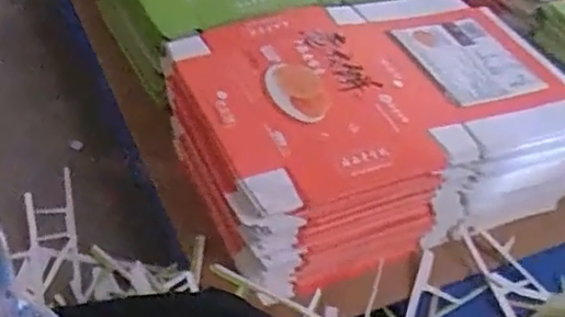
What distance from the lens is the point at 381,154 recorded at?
74.1 centimetres

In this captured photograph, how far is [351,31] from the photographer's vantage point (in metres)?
0.911

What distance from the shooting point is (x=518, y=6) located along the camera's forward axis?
1.169m

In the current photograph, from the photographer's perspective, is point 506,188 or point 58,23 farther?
point 58,23

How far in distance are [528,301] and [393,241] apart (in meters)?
0.176

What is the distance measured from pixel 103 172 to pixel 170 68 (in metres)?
0.393

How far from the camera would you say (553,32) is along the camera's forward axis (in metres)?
1.089

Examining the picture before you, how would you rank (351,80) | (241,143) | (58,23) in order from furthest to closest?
(58,23), (351,80), (241,143)

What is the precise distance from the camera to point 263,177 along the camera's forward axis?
69.7 cm

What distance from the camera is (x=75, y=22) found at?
1269 millimetres

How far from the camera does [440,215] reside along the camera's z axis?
0.860 meters

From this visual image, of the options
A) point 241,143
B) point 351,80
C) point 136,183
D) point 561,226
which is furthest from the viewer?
point 136,183

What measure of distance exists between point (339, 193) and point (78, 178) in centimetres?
64.9

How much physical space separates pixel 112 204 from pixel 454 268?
1.971ft

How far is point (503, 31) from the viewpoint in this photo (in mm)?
950

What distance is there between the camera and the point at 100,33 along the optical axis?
3.904 feet

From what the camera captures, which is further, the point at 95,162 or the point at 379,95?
the point at 95,162

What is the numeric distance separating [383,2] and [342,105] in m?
0.234

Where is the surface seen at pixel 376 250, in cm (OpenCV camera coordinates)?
(10.9, 10.7, 80.9)

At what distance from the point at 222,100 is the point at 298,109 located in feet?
0.294

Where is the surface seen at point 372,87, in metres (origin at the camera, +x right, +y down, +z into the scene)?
(0.106, -0.084, 0.811)

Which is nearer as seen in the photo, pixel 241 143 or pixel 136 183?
pixel 241 143

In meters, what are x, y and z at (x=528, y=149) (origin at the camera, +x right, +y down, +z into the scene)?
(0.280, -0.011, 0.803)
